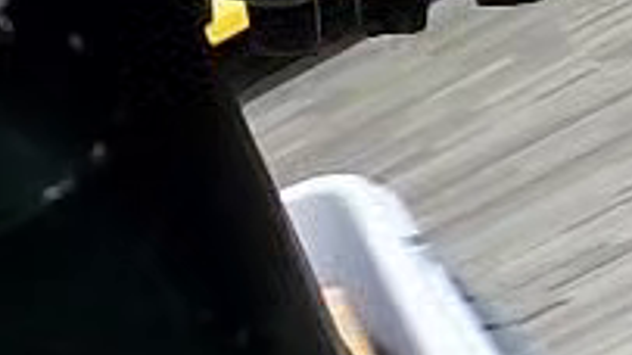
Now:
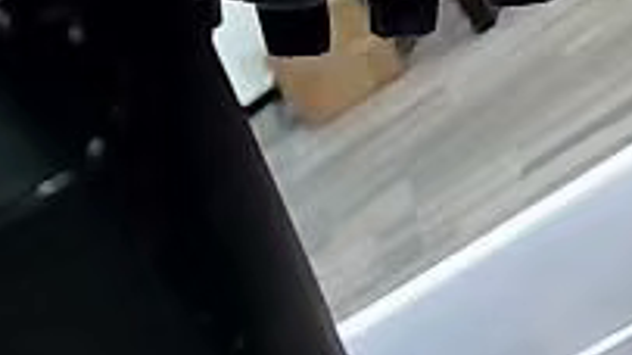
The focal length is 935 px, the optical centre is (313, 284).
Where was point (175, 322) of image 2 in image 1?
on the gripper
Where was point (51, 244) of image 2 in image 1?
on the gripper
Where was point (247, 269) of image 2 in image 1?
on the gripper
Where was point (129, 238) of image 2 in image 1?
on the gripper
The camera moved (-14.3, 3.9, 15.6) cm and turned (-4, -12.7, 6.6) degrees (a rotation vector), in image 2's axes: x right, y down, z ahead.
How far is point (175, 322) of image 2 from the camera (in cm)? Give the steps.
Match in image 1: it moves with the camera, so can't triangulate
Estimated depth ≈ 6.5 cm
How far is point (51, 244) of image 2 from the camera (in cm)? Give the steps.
Match in image 1: it moves with the camera, so can't triangulate
Estimated depth ≈ 5.8 cm
